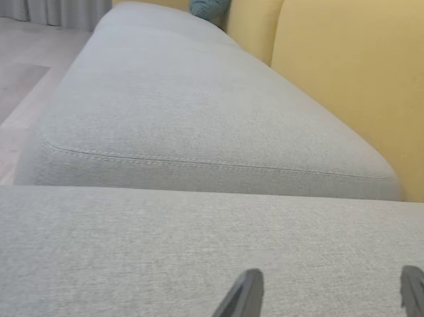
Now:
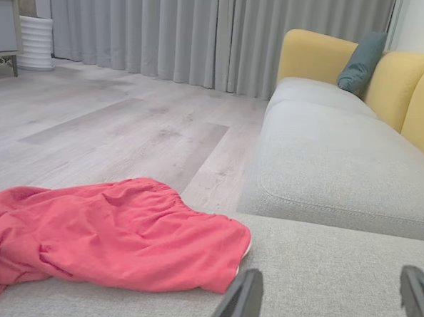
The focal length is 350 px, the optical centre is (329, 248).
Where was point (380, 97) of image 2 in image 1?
[242, 24]
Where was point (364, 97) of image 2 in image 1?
[224, 26]
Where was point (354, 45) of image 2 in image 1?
out of view
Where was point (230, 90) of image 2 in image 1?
[53, 22]
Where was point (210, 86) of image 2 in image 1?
[23, 18]
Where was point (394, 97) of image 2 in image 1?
[258, 24]
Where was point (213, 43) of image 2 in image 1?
out of view
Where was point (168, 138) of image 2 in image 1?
out of view
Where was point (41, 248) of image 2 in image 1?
out of view
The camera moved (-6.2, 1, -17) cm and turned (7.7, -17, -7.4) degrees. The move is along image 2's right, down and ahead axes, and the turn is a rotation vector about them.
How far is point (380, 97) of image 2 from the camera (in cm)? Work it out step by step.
In image 1: (242, 24)
Lens distortion: too large to triangulate
Depth ≈ 201.0 cm
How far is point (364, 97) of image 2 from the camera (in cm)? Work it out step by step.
In image 1: (224, 26)
Lens distortion: too large to triangulate
Depth ≈ 238.8 cm
